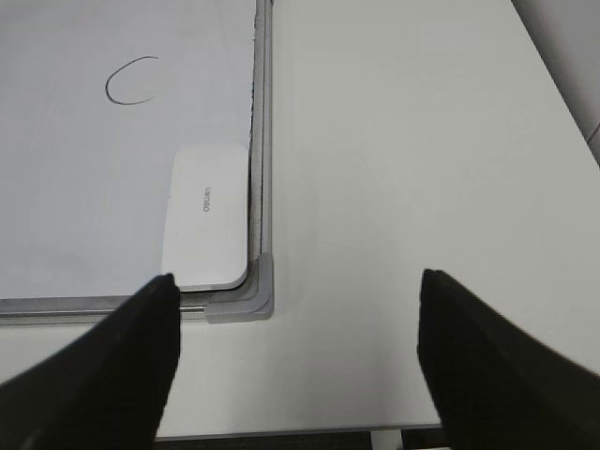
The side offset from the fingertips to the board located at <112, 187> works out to 154 millimetres to the left.
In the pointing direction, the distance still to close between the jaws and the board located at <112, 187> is 273 millimetres.
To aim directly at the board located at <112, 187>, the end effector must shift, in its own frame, down.
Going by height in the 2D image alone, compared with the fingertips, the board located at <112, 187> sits higher.
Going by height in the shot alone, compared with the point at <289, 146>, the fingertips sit lower.
